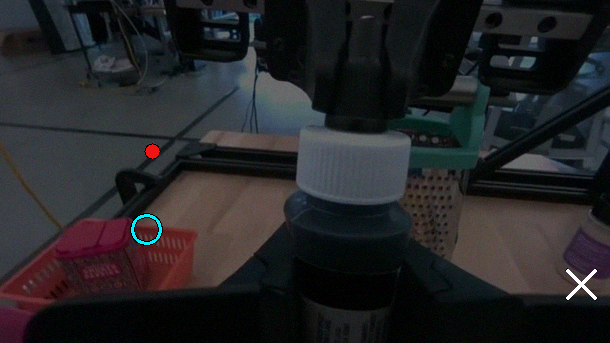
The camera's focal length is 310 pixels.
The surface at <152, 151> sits 2388 mm from the camera.
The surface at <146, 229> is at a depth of 361 mm.
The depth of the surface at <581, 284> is 360 mm.
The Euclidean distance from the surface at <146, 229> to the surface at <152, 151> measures 2282 mm.
